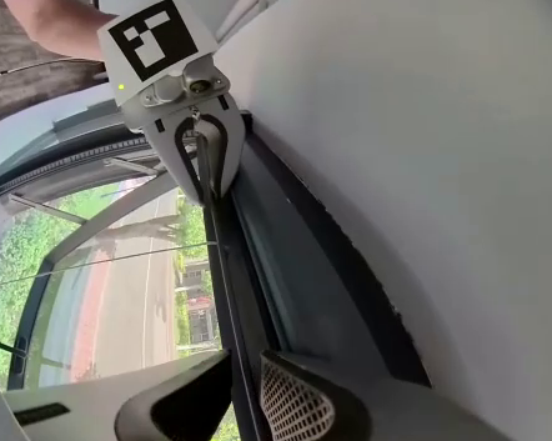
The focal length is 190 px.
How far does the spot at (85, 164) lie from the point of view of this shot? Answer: 12.8 inches
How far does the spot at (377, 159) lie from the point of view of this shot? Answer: 4.6 inches
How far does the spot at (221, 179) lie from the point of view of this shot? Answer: 7.4 inches
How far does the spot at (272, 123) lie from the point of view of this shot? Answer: 10.6 inches
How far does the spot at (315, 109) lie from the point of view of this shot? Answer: 6.7 inches
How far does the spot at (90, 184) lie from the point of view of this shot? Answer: 15.0 inches
